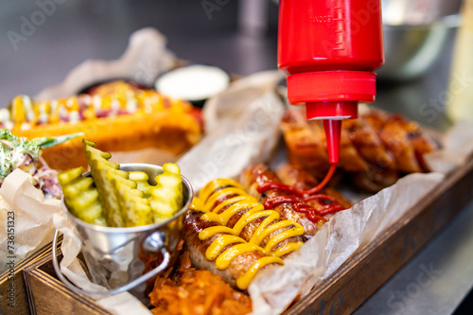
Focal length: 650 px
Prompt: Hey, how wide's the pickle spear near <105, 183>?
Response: It's about 1.7cm across.

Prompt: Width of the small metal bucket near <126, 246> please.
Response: Approximately 6.4cm.

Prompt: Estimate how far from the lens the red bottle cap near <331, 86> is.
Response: Around 36.0cm.

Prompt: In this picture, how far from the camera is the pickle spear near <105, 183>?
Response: Approximately 33.9cm.

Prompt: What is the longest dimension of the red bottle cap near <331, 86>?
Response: About 4.9cm.

